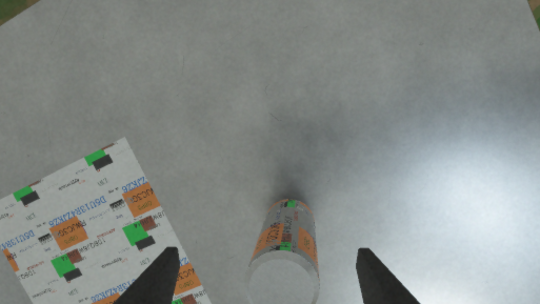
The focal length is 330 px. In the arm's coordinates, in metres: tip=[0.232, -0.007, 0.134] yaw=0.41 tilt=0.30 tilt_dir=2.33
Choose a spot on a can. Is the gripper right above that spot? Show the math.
Can: at (284, 263)
Spot straight below the gripper: (290, 162)
Error right in the image ≈ 0.002 m
Error up in the image ≈ -0.045 m
Image right, in the arm's axes = (cos(yaw), sin(yaw)) = (cos(0.41), sin(0.41)) = (0.917, 0.399)
Image up, in the arm's axes = (-sin(yaw), cos(yaw)) = (-0.399, 0.917)
Move = error right * image right + error up * image up = 0.002 * (0.917, 0.399) + (-0.045) * (-0.399, 0.917) = (0.020, -0.040) m
Goal = tip + move = (0.232, -0.007) + (0.020, -0.040) = (0.252, -0.047) m
Distance to move = sqrt(0.020^2 + (-0.040)^2) = 0.045 m
Lined up (within 0.02 m)? 0.045 >= 0.02, so no
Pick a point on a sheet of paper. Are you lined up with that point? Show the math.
Sheet of paper: at (99, 252)
Spot straight below the gripper: (290, 162)
Error right in the image ≈ -0.222 m
Error up in the image ≈ -0.113 m
Image right, in the arm's axes = (cos(yaw), sin(yaw)) = (cos(0.41), sin(0.41)) = (0.917, 0.399)
Image up, in the arm's axes = (-sin(yaw), cos(yaw)) = (-0.399, 0.917)
Move = error right * image right + error up * image up = -0.222 * (0.917, 0.399) + (-0.113) * (-0.399, 0.917) = (-0.158, -0.192) m
Goal = tip + move = (0.232, -0.007) + (-0.158, -0.192) = (0.074, -0.199) m
Distance to move = sqrt((-0.158)^2 + (-0.192)^2) = 0.249 m
Lined up (within 0.02 m)? 0.249 >= 0.02, so no
